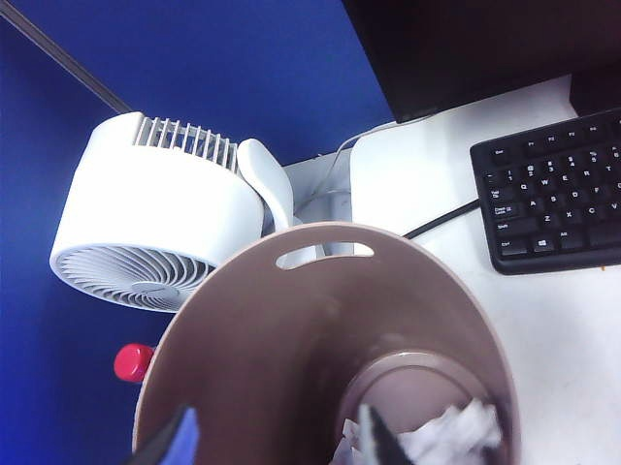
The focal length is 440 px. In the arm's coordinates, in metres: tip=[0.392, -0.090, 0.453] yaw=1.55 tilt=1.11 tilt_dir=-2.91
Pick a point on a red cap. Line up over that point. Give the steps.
Red cap: pixel (134, 362)
Spot straight below the gripper: below the image
Gap right in the image: about -0.264 m
Gap up in the image: about 0.084 m
Image right, in the arm's axes = (cos(yaw), sin(yaw)) = (cos(1.55), sin(1.55)) = (0.021, 1.000)
Image up, in the arm's axes = (-sin(yaw), cos(yaw)) = (-1.000, 0.021)
Move = gap right * image right + gap up * image up = -0.264 * (0.021, 1.000) + 0.084 * (-1.000, 0.021) = (-0.090, -0.262) m
Goal = tip + move = (0.392, -0.090) + (-0.090, -0.262) = (0.302, -0.352) m
Length of the move = sqrt((-0.090)^2 + (-0.262)^2) = 0.277 m
Already lined up (within 0.02 m)? 0.277 >= 0.02, so no
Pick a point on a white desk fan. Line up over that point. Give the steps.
White desk fan: pixel (147, 224)
Spot straight below the gripper: below the image
Gap right in the image: about -0.224 m
Gap up in the image: about 0.184 m
Image right, in the arm's axes = (cos(yaw), sin(yaw)) = (cos(1.55), sin(1.55)) = (0.021, 1.000)
Image up, in the arm's axes = (-sin(yaw), cos(yaw)) = (-1.000, 0.021)
Move = gap right * image right + gap up * image up = -0.224 * (0.021, 1.000) + 0.184 * (-1.000, 0.021) = (-0.189, -0.220) m
Goal = tip + move = (0.392, -0.090) + (-0.189, -0.220) = (0.203, -0.310) m
Length of the move = sqrt((-0.189)^2 + (-0.220)^2) = 0.290 m
Already lined up (within 0.02 m)? 0.290 >= 0.02, so no
